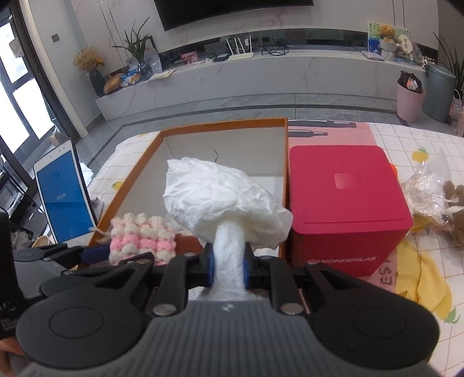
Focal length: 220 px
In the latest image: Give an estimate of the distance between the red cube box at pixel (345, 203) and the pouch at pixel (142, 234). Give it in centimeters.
20.5

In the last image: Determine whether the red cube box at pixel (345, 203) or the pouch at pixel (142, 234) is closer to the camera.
red cube box

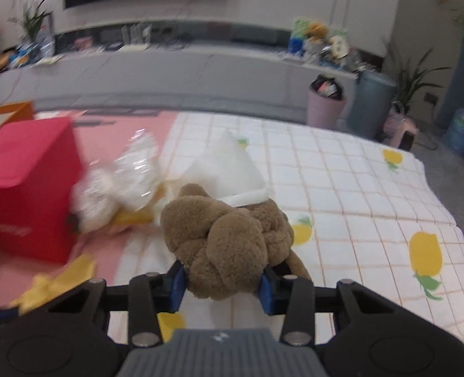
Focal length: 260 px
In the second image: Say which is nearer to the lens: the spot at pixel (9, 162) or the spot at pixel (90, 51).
spot at pixel (9, 162)

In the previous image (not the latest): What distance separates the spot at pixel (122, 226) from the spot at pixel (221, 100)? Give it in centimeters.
159.7

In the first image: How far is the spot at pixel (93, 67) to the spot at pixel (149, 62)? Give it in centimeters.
69.2

